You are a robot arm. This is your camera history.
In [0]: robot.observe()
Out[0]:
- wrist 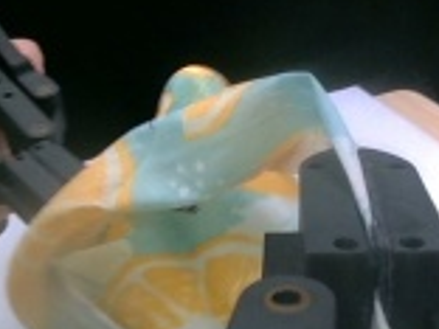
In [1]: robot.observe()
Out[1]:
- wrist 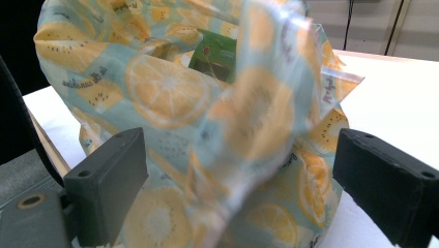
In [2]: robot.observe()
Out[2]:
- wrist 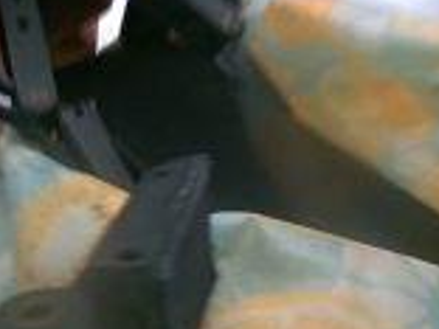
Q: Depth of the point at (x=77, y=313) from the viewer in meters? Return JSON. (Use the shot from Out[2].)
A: {"estimate_m": 0.071}
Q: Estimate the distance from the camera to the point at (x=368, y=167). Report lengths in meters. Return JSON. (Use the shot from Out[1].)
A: {"estimate_m": 0.073}
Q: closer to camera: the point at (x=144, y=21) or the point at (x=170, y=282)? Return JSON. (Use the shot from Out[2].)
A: {"estimate": "point at (x=170, y=282)"}
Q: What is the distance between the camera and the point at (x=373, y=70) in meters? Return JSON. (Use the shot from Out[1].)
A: {"estimate_m": 0.394}
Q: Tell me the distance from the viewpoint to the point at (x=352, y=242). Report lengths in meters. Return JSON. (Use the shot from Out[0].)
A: {"estimate_m": 0.081}
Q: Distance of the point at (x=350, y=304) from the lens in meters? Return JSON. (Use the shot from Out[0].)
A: {"estimate_m": 0.079}
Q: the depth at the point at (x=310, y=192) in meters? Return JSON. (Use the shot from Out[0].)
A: {"estimate_m": 0.096}
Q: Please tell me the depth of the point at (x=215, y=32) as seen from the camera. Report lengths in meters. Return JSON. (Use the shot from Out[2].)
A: {"estimate_m": 0.209}
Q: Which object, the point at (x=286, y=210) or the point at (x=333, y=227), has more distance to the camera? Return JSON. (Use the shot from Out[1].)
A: {"estimate": "point at (x=333, y=227)"}
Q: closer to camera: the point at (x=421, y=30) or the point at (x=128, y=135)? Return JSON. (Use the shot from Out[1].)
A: {"estimate": "point at (x=128, y=135)"}
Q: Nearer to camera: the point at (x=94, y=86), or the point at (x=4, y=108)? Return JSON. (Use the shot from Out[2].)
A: {"estimate": "point at (x=4, y=108)"}
